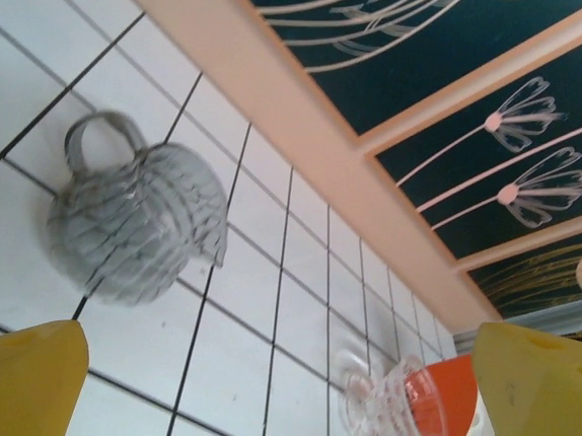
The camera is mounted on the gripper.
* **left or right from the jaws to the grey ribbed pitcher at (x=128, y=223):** left
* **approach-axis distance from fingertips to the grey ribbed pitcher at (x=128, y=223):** 14.6 cm
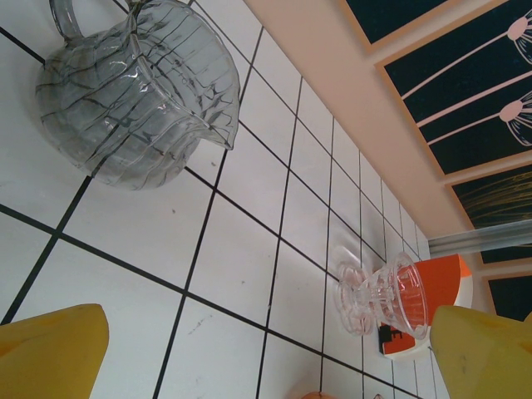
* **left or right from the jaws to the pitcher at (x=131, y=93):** left
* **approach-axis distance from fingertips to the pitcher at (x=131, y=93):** 11.1 cm
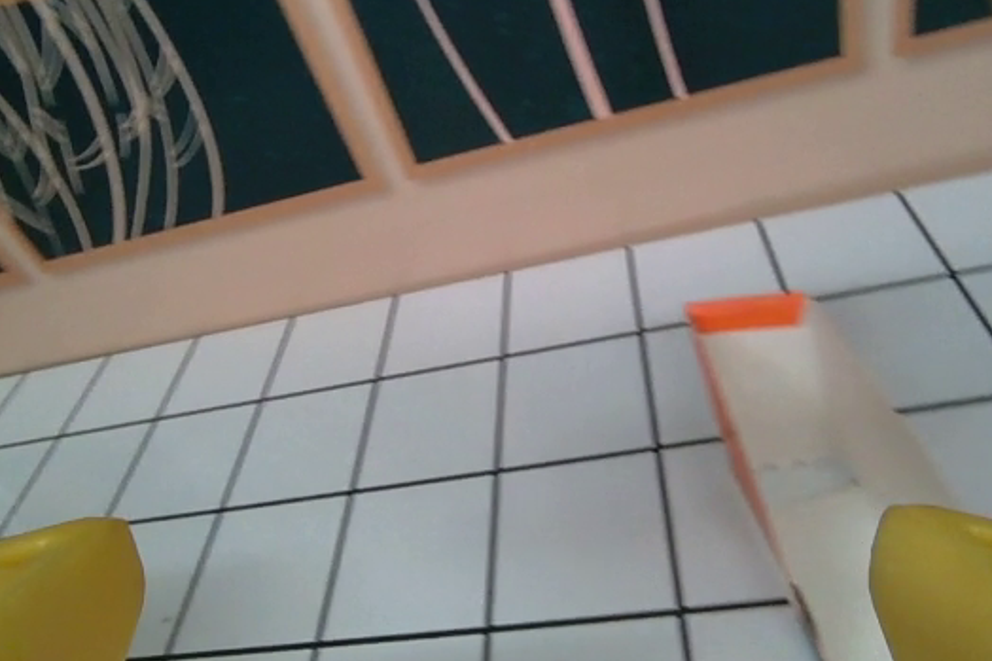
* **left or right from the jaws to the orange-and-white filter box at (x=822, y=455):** right
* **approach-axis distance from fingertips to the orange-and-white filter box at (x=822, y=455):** 24.1 cm
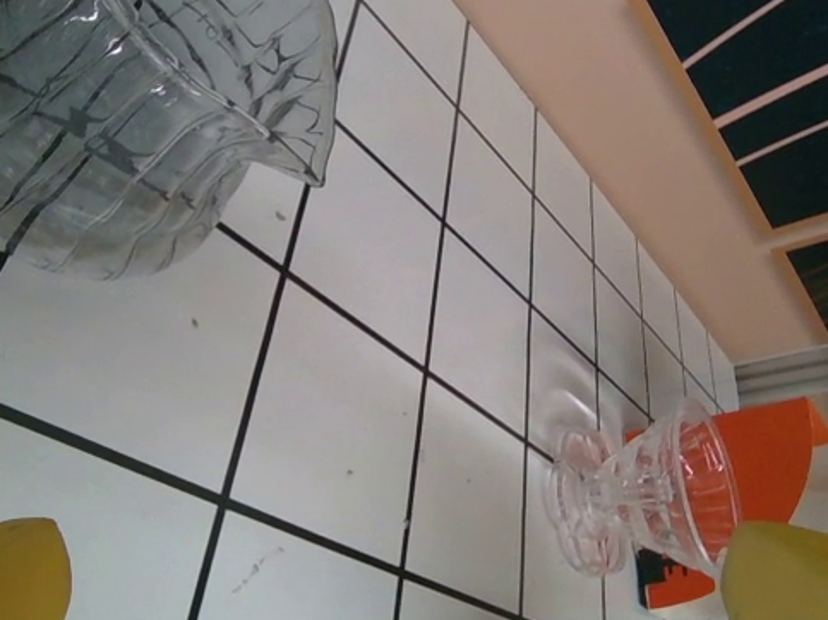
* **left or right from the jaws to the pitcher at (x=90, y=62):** left
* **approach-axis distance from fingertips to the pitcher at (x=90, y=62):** 9.4 cm
